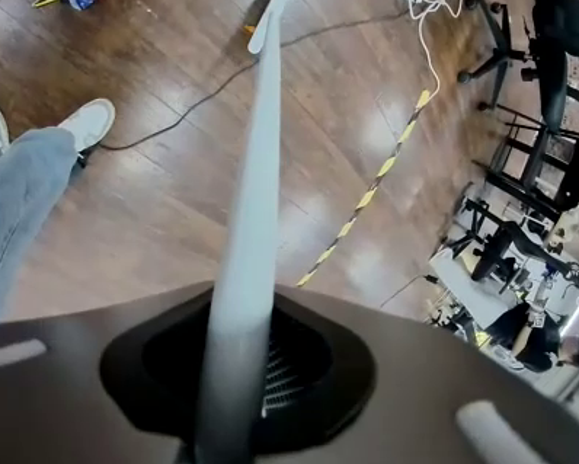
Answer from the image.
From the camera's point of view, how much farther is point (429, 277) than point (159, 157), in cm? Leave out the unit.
178.4
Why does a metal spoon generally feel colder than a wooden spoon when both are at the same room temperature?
Metal conducts heat away from the skin more quickly than wood does.
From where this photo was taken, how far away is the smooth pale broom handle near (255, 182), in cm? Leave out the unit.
10.6
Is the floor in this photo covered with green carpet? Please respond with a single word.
No
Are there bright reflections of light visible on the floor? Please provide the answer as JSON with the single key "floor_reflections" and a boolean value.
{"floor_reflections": true}
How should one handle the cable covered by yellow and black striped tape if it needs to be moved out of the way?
Peel the tape up slowly and avoid pulling on the cable itself, so that neither the cable nor its connections are damaged.
